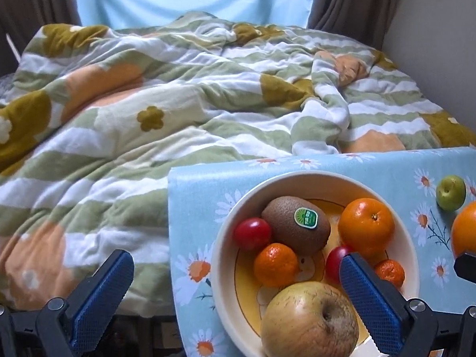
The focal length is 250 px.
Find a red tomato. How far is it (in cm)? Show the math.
Pixel: (251, 233)
Edge pixels: (232, 234), (271, 234)
Apparent size = 271 − 232 = 39 px
Physical size ≈ 3.2 cm
Depth = focal length × physical size ÷ apparent size = 250 × 3.2 ÷ 39 = 20.5 cm
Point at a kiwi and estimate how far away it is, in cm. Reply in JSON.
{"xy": [295, 220], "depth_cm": 20.1}
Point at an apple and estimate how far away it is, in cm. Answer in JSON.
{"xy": [309, 327], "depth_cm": 12.5}
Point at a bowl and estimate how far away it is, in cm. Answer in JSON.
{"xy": [319, 180], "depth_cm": 24.1}
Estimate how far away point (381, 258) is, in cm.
21.5
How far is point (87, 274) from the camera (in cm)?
36.9
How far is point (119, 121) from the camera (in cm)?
52.1
